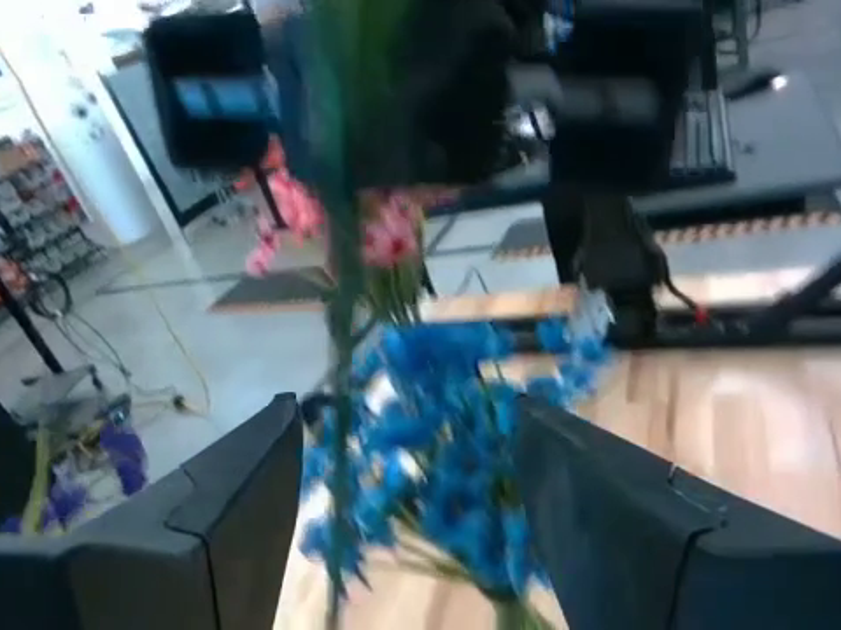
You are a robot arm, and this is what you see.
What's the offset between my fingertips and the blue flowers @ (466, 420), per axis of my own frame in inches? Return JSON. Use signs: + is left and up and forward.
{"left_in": -1.6, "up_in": -3.3, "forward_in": 5.6}

